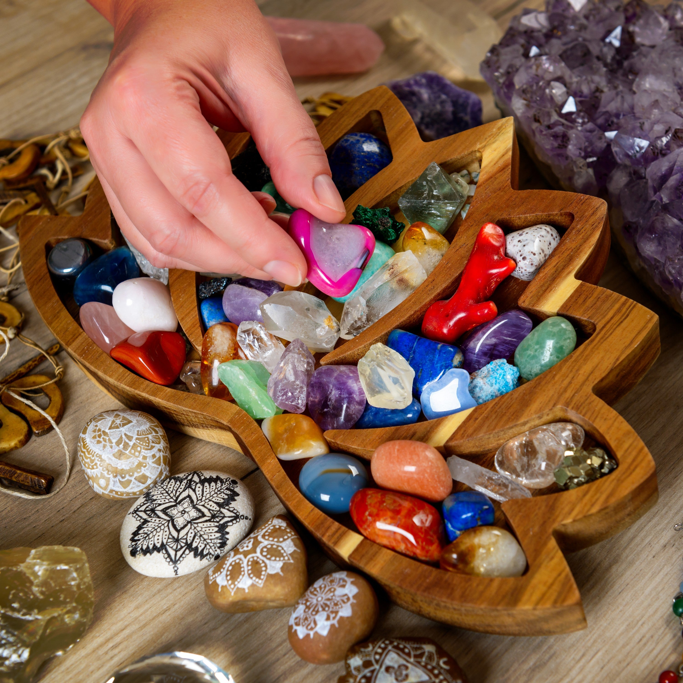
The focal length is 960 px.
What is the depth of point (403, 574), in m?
0.33
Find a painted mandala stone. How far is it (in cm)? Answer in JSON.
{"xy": [186, 524], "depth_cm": 36.7}
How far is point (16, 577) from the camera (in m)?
0.35
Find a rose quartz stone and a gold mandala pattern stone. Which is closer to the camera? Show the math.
Rose quartz stone: pixel (326, 46), depth ≈ 53.7 cm
Gold mandala pattern stone: pixel (123, 453), depth ≈ 38.1 cm
Depths: 38.1 < 53.7
Closer to the camera: gold mandala pattern stone
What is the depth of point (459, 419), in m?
0.35
